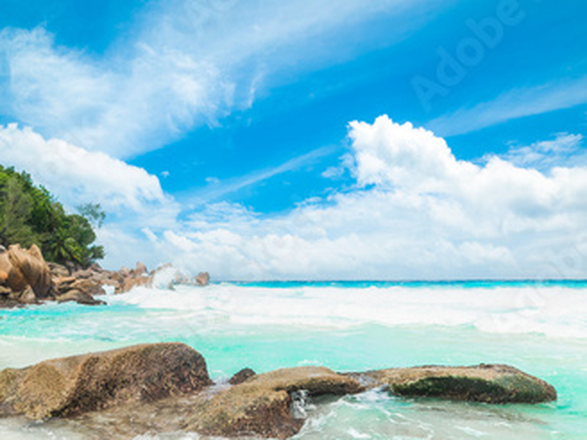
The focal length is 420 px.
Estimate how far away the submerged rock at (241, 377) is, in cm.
611.7
